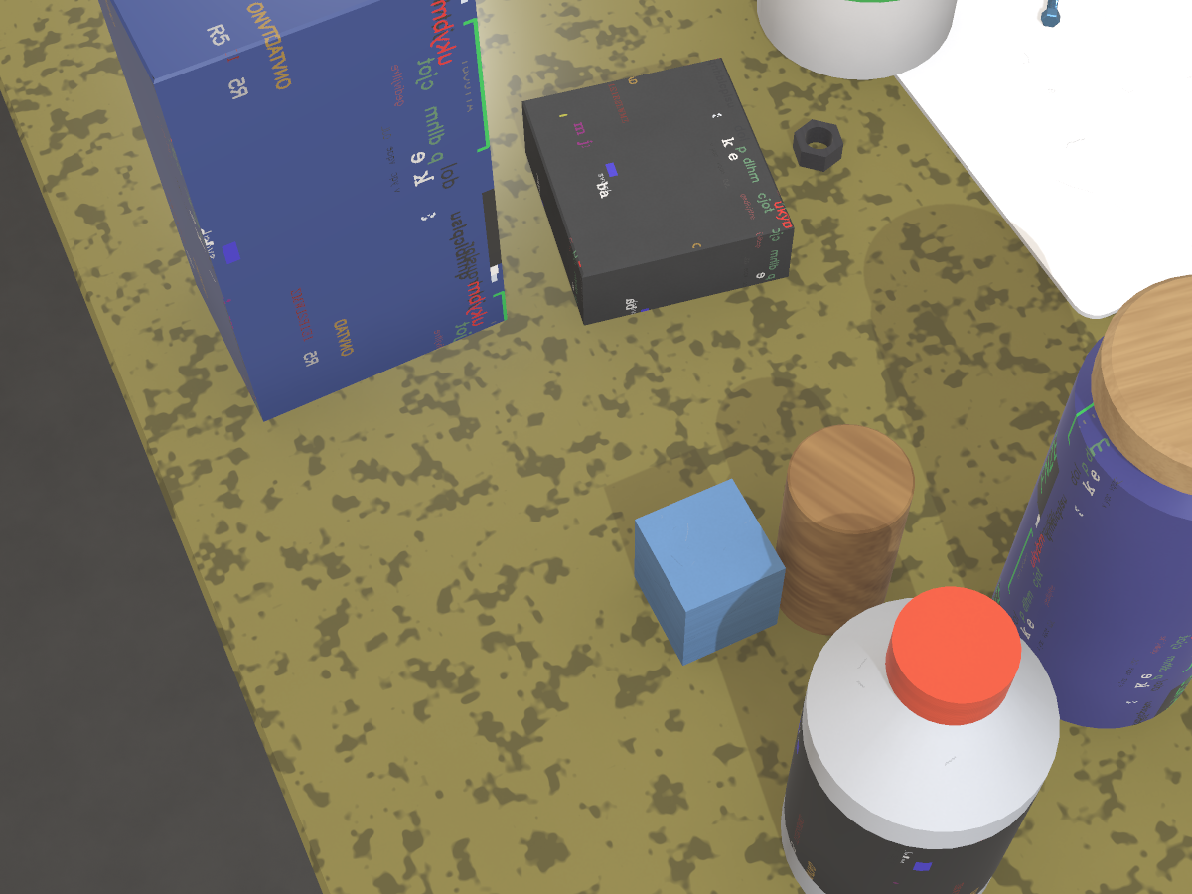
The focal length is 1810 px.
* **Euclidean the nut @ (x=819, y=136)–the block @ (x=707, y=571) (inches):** 8.1
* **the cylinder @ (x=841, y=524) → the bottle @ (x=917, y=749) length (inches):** 3.6
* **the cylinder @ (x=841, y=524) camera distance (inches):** 20.0
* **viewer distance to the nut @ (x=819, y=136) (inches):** 26.2
